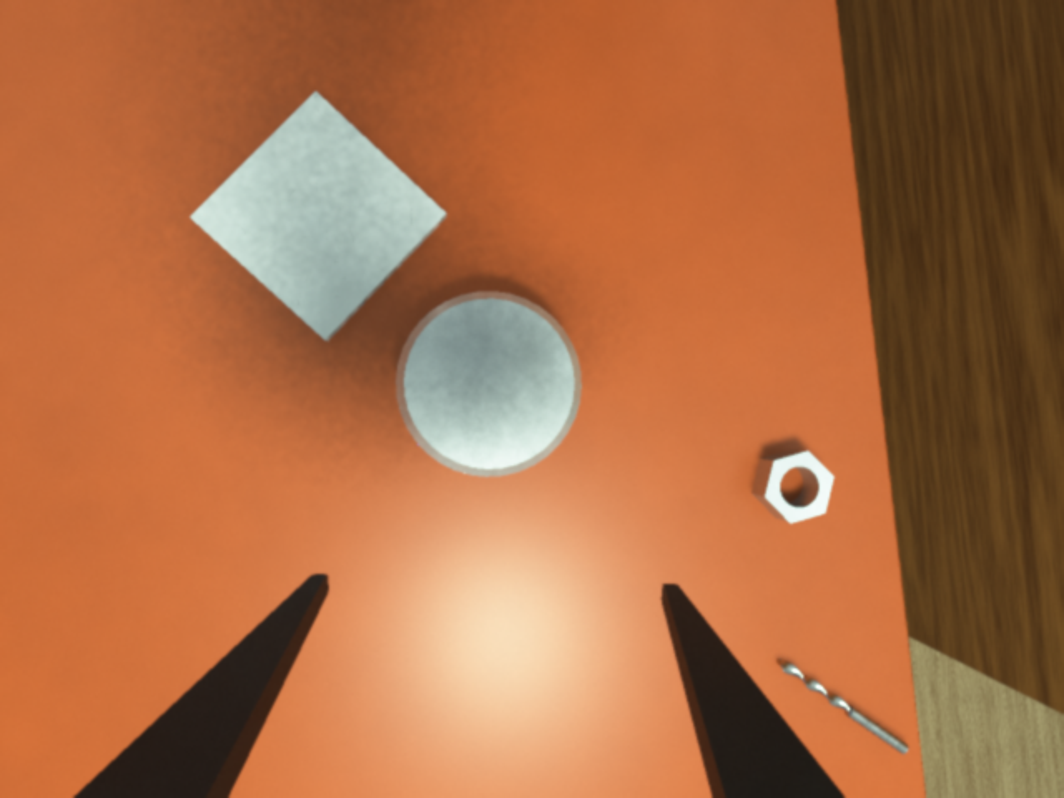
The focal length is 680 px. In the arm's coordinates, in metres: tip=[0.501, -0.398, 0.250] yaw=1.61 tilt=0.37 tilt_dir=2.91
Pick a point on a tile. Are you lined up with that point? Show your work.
Tile: at (320, 216)
Going straight down, the gripper lands at: (480, 502)
Error right in the image ≈ -0.083 m
Error up in the image ≈ 0.137 m
Image right, in the arm's axes = (cos(yaw), sin(yaw)) = (cos(1.61), sin(1.61)) = (-0.039, 0.999)
Image up, in the arm's axes = (-sin(yaw), cos(yaw)) = (-0.999, -0.039)
Move = error right × image right + error up × image up = -0.083 × (-0.039, 0.999) + 0.137 × (-0.999, -0.039) = (-0.134, -0.088) m
Target = tip + move = (0.501, -0.398) + (-0.134, -0.088) = (0.367, -0.486) m
Length of the move = √((-0.134)² + (-0.088)²) = 0.160 m
Lined up (within 0.02 m)? 0.160 ≥ 0.02, so no
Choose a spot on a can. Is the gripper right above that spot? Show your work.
Can: at (487, 384)
Going straight down, the gripper lands at: (480, 502)
Error right in the image ≈ 0.000 m
Error up in the image ≈ 0.057 m
Image right, in the arm's axes = (cos(yaw), sin(yaw)) = (cos(1.61), sin(1.61)) = (-0.039, 0.999)
Image up, in the arm's axes = (-sin(yaw), cos(yaw)) = (-0.999, -0.039)
Move = error right × image right + error up × image up = 0.000 × (-0.039, 0.999) + 0.057 × (-0.999, -0.039) = (-0.057, -0.002) m
Target = tip + move = (0.501, -0.398) + (-0.057, -0.002) = (0.444, -0.400) m
Length of the move = √((-0.057)² + (-0.002)²) = 0.057 m
Lined up (within 0.02 m)? 0.057 ≥ 0.02, so no
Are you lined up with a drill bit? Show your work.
Drill bit: at (847, 709)
Going straight down, the gripper lands at: (480, 502)
Error right in the image ≈ 0.191 m
Error up in the image ≈ -0.103 m
Image right, in the arm's axes = (cos(yaw), sin(yaw)) = (cos(1.61), sin(1.61)) = (-0.039, 0.999)
Image up, in the arm's axes = (-sin(yaw), cos(yaw)) = (-0.999, -0.039)
Move = error right × image right + error up × image up = 0.191 × (-0.039, 0.999) + (-0.103) × (-0.999, -0.039) = (0.095, 0.195) m
Target = tip + move = (0.501, -0.398) + (0.095, 0.195) = (0.596, -0.203) m
Length of the move = √(0.095² + 0.195²) = 0.217 m
Lined up (within 0.02 m)? 0.217 ≥ 0.02, so no
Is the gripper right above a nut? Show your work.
Nut: at (810, 489)
Going straight down, the gripper lands at: (480, 502)
Error right in the image ≈ 0.168 m
Error up in the image ≈ 0.010 m
Image right, in the arm's axes = (cos(yaw), sin(yaw)) = (cos(1.61), sin(1.61)) = (-0.039, 0.999)
Image up, in the arm's axes = (-sin(yaw), cos(yaw)) = (-0.999, -0.039)
Move = error right × image right + error up × image up = 0.168 × (-0.039, 0.999) + 0.010 × (-0.999, -0.039) = (-0.017, 0.167) m
Target = tip + move = (0.501, -0.398) + (-0.017, 0.167) = (0.484, -0.231) m
Length of the move = √((-0.017)² + 0.167²) = 0.168 m
Lined up (within 0.02 m)? 0.168 ≥ 0.02, so no
